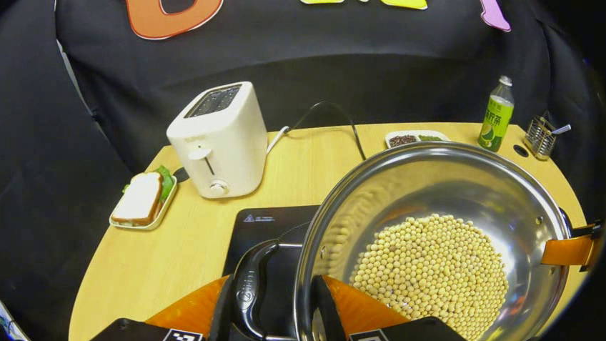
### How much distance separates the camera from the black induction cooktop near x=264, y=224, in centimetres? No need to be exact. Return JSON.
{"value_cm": 28}

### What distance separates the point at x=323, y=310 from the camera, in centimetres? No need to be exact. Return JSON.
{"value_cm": 9}

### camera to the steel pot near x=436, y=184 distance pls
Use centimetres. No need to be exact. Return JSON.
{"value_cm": 20}

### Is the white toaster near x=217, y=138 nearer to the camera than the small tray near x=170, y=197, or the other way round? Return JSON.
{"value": "white toaster"}

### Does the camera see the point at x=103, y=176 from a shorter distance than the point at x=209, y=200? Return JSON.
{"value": false}

